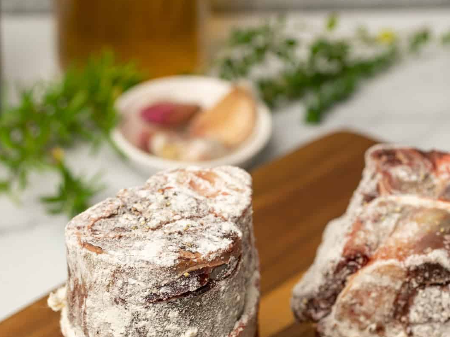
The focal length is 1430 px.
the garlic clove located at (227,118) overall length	3.9 cm
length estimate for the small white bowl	8.4 cm
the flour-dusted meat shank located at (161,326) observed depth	52.5 cm
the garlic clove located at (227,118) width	2.5 cm
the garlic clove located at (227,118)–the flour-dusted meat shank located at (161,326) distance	26.2 cm
